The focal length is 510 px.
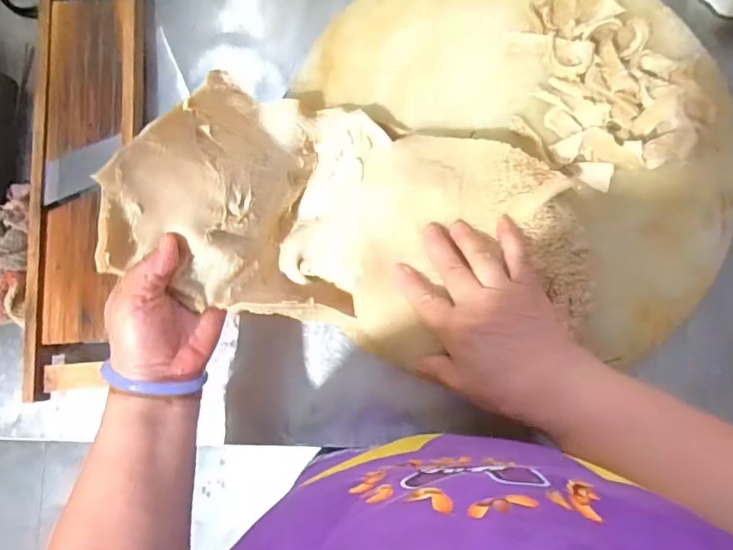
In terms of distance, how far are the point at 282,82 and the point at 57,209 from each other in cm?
25.5

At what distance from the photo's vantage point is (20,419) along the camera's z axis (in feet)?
1.694

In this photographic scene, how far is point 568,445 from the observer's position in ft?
1.019

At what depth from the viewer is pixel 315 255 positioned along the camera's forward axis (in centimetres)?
42.7

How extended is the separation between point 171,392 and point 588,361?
285 mm

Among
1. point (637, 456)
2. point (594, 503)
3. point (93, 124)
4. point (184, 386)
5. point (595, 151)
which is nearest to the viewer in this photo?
point (594, 503)

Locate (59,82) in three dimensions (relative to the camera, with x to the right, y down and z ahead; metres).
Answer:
(-0.311, -0.196, 0.514)

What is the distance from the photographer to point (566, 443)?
0.311 m

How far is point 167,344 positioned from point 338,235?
0.519 feet

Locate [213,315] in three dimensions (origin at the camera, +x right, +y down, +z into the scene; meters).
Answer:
(-0.115, 0.030, 0.387)

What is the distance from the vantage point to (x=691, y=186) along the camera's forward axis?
1.426 ft

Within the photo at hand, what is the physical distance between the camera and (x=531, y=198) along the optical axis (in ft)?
1.309

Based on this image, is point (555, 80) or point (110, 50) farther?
point (110, 50)

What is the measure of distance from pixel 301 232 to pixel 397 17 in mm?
226

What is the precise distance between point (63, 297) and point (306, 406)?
0.251 metres

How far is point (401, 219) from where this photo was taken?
42.4 cm

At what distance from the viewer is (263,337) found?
496 mm

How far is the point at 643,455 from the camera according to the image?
0.284 m

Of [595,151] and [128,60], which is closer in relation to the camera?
[595,151]

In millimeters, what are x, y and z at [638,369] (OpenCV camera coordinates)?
(230, 79, 427)

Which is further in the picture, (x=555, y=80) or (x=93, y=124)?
(x=93, y=124)

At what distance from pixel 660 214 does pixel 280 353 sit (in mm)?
369

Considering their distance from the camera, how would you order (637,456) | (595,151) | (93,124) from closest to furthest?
(637,456)
(595,151)
(93,124)
